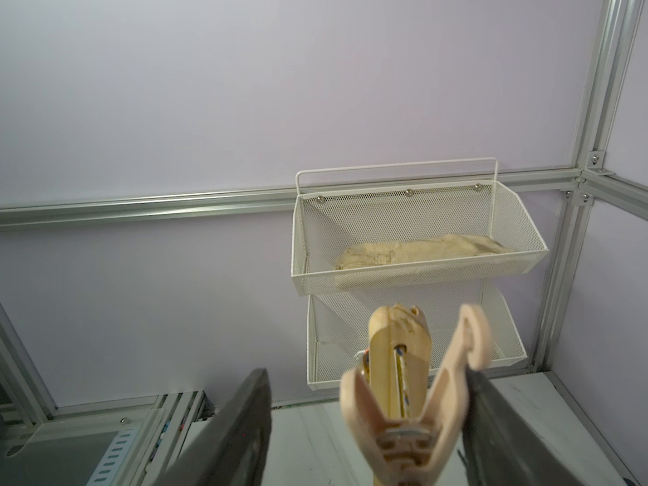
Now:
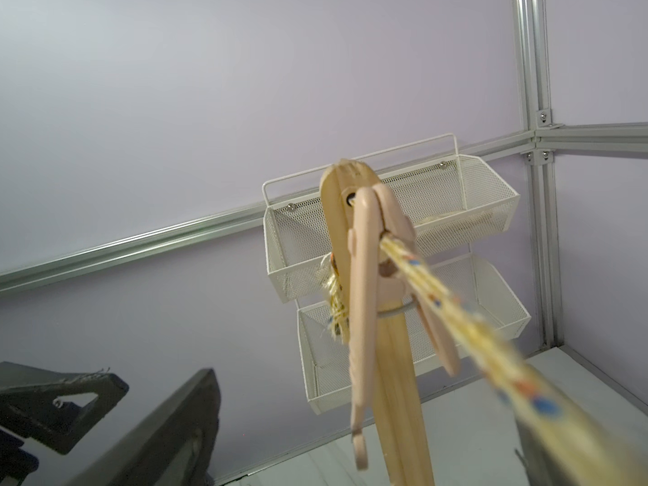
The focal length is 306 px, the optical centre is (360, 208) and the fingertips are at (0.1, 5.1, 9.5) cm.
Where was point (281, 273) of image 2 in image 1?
[303, 277]
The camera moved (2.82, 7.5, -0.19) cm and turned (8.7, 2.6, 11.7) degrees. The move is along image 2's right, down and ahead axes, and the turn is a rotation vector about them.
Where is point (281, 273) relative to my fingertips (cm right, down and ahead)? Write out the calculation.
Same point in image 1: (303, 277)
Lens distortion: small
Without the rotation = (303, 277) rotated by (-8.7, -2.6, -11.7) degrees = (306, 341)
Disparity in y = 341 - 273 = 68 px
Pixels from centre = 341 - 208 = 133 px
Depth = (focal length × move down - pixels from centre × move ahead) / disparity = (306 × 7.5 - 133 × (-0.19)) / 68 = (2295 - (-25.27)) / 68 = 2320.27 / 68 = 34.1 cm
Right of the camera ≈ -8.8 cm
Down from the camera ≈ 6.8 cm
From the fingertips = (right, down, depth) - fingertips = (-8.8, 6.8, 34.1) - (0.1, 5.1, 9.5) = (-8.9, 1.7, 24.6) cm
Between the fingers? no
